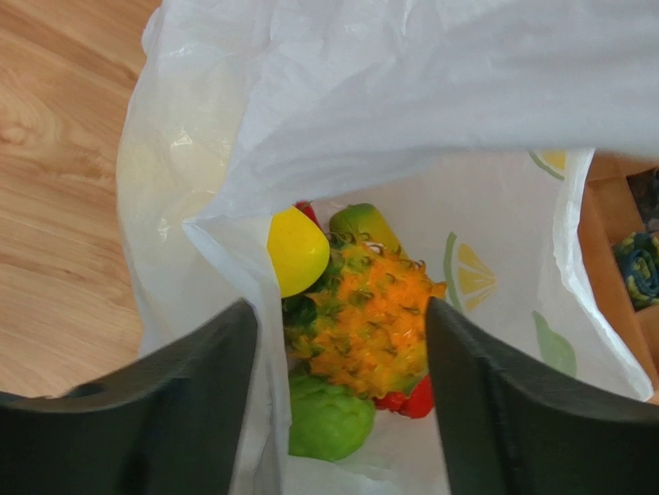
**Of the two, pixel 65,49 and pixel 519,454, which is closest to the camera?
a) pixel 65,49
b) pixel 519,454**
b) pixel 519,454

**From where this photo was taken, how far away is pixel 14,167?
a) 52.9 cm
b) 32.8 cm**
b) 32.8 cm

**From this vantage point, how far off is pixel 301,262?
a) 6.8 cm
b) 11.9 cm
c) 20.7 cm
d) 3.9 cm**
c) 20.7 cm

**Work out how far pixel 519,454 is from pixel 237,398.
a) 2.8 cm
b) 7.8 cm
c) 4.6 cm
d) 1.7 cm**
b) 7.8 cm

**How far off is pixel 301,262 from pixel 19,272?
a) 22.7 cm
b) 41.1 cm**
a) 22.7 cm

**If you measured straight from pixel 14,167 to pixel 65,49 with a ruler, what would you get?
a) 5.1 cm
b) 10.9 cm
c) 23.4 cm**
b) 10.9 cm

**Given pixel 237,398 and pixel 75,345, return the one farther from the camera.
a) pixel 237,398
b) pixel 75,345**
b) pixel 75,345

